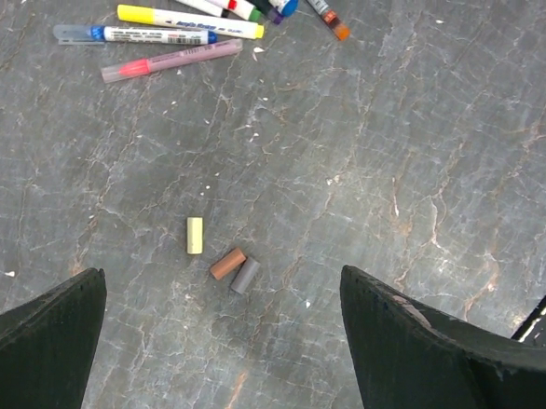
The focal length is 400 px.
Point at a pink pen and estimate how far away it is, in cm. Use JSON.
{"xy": [128, 70], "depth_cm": 33.1}
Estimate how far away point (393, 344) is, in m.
0.101
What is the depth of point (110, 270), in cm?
34.4
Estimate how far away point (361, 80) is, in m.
0.344
